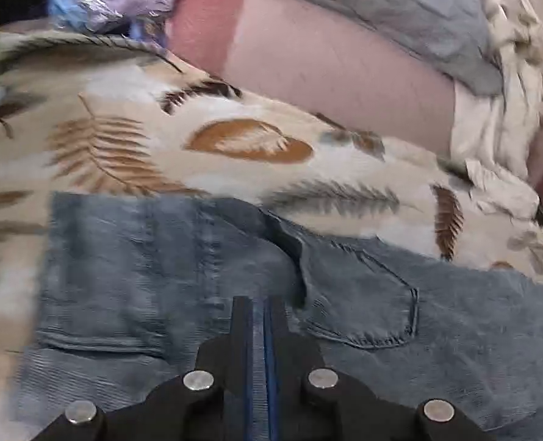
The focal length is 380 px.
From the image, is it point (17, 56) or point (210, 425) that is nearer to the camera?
point (210, 425)

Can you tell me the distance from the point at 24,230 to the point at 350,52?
525 mm

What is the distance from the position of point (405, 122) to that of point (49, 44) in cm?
56.3

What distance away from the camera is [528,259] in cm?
49.2

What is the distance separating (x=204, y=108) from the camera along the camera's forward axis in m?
0.477

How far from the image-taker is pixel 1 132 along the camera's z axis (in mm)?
287

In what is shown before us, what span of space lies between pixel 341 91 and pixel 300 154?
0.175 metres

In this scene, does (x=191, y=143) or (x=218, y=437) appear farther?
(x=191, y=143)

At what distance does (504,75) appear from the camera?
0.577 m

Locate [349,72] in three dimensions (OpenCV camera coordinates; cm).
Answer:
(12.8, -23.6, 55.9)

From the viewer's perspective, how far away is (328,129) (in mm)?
556

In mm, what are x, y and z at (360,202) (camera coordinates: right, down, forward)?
(104, -21, 429)

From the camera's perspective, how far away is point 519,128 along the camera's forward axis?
1.911 ft

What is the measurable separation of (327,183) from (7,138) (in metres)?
0.353

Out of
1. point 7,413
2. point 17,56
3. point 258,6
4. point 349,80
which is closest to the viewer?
point 7,413

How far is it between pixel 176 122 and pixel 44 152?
0.562ft

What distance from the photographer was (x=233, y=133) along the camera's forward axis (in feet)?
1.477

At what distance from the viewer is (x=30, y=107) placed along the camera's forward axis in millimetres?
329

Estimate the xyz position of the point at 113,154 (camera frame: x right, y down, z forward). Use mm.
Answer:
(-152, -63, 334)

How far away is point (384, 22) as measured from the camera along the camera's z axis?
0.526 m

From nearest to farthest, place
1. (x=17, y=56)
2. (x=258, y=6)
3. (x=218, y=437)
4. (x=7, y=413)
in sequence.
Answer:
(x=218, y=437) < (x=7, y=413) < (x=17, y=56) < (x=258, y=6)

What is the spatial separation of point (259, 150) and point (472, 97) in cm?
44.8

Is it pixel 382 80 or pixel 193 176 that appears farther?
pixel 382 80
